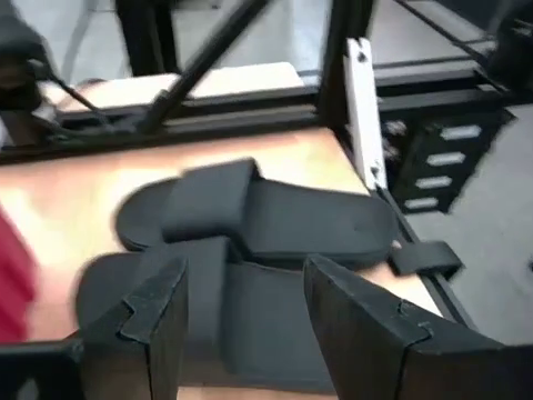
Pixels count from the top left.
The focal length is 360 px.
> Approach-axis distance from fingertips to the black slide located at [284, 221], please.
18.4 centimeters
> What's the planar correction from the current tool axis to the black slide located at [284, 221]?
right: 4.8 centimeters; down: 6.2 centimeters
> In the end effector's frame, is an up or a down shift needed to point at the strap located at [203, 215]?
down
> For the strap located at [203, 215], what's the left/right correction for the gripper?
left: 2.0 centimeters
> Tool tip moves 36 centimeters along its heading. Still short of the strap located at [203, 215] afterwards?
nope
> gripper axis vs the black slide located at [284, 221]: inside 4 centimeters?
nope
